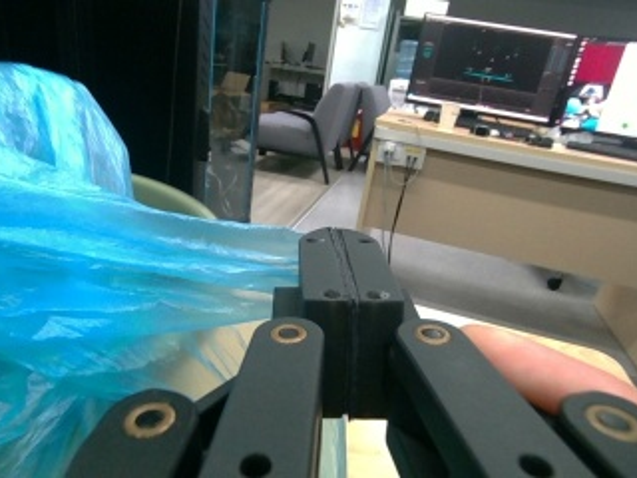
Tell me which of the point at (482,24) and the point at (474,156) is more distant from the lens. the point at (482,24)
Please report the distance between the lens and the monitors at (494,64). 6.0 ft
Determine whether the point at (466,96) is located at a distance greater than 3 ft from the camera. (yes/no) yes
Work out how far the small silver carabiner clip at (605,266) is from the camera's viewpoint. This photo doesn't show any small silver carabiner clip.
